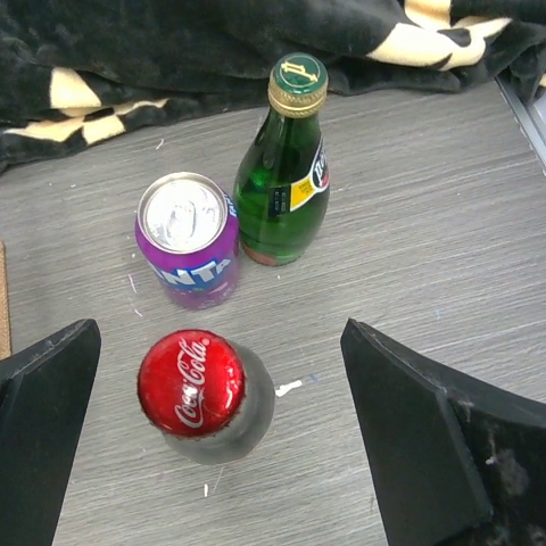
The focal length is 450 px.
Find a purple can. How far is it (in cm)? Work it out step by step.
Location: (188, 224)
Endpoints: (137, 240), (237, 240)
Size in the image = 237 - 137 = 100 px
True size ≈ 6.1 cm
Depth = focal length * true size / size in the image = 450 * 6.1 / 100 = 27.4 cm
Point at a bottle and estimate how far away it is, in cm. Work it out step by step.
Location: (281, 182)
Endpoints: (242, 159), (325, 159)
Size in the image = 325 - 242 = 83 px
True size ≈ 5.1 cm
Depth = focal length * true size / size in the image = 450 * 5.1 / 83 = 27.7 cm
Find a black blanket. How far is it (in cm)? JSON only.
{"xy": [46, 79], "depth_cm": 37.6}
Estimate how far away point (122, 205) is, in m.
0.40
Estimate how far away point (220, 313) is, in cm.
36.4
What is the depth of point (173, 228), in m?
0.27
